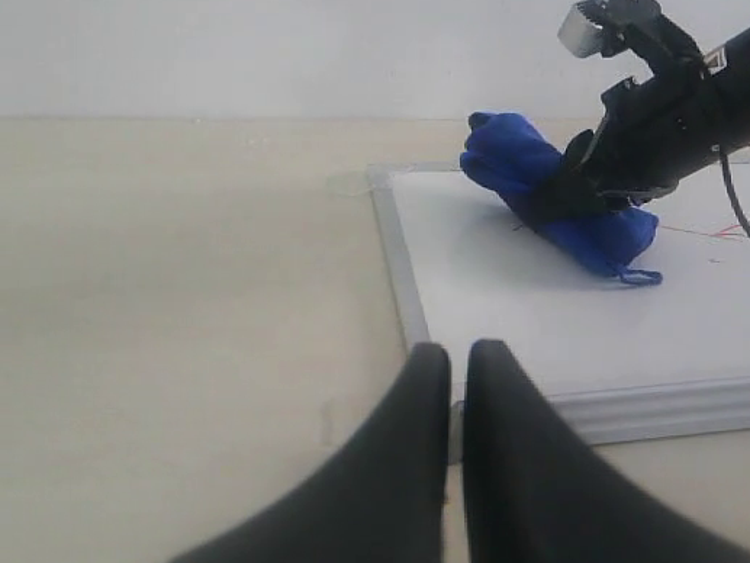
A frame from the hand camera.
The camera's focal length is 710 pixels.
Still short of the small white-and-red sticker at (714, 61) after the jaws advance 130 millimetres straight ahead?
yes

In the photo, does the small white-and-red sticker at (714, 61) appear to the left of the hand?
no

